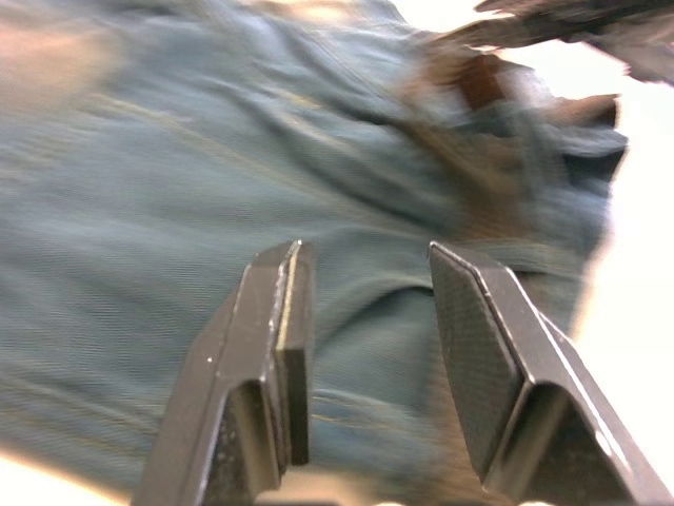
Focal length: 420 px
Along the viewing direction, how far away is point <305, 404>?
Answer:
6.6 cm, roughly.
depth of point <281, 363>
Answer:
The depth is 6.3 cm.
Nearer to camera: point <176, 152>, or point <343, 114>?
Answer:
It's point <176, 152>.
Who is nearer to the camera, point <272, 386> or point <410, 214>?
Answer:
It's point <272, 386>.
What's the depth of point <292, 362> in this frame?
Answer:
The camera is 6.4 cm from point <292, 362>.
Distance, point <410, 214> to point <305, 404>?
Answer:
About 17.1 cm, straight-line.
